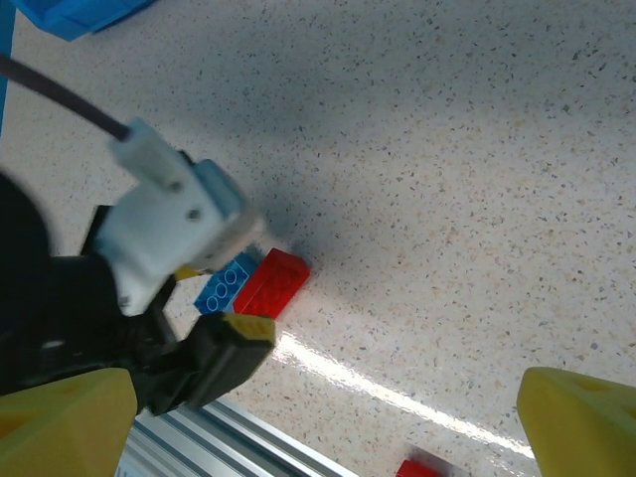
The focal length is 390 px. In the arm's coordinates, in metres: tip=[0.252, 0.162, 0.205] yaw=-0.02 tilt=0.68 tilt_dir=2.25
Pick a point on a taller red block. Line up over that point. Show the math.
Taller red block: pixel (281, 273)
Spot straight below the gripper: (457, 303)
Gap right in the image ≈ -0.125 m
Gap up in the image ≈ 0.019 m
Image right, in the arm's axes = (cos(yaw), sin(yaw)) = (cos(-0.02), sin(-0.02)) = (1.000, -0.020)
Image up, in the arm's axes = (-sin(yaw), cos(yaw)) = (0.020, 1.000)
Move = gap right * image right + gap up * image up = -0.125 * (1.000, -0.020) + 0.019 * (0.020, 1.000) = (-0.125, 0.021) m
Target = tip + move = (0.252, 0.162) + (-0.125, 0.021) = (0.127, 0.183) m
Distance to move = sqrt((-0.125)^2 + 0.021^2) = 0.127 m
Lined up before moving (within 0.02 m)? 0.127 >= 0.02, so no
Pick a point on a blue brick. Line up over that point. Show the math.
Blue brick: pixel (222, 288)
Spot straight below the gripper: (457, 303)
Gap right in the image ≈ -0.195 m
Gap up in the image ≈ 0.005 m
Image right, in the arm's axes = (cos(yaw), sin(yaw)) = (cos(-0.02), sin(-0.02)) = (1.000, -0.020)
Image up, in the arm's axes = (-sin(yaw), cos(yaw)) = (0.020, 1.000)
Move = gap right * image right + gap up * image up = -0.195 * (1.000, -0.020) + 0.005 * (0.020, 1.000) = (-0.195, 0.009) m
Target = tip + move = (0.252, 0.162) + (-0.195, 0.009) = (0.057, 0.171) m
Distance to move = sqrt((-0.195)^2 + 0.009^2) = 0.195 m
Lined up before moving (within 0.02 m)? 0.195 >= 0.02, so no
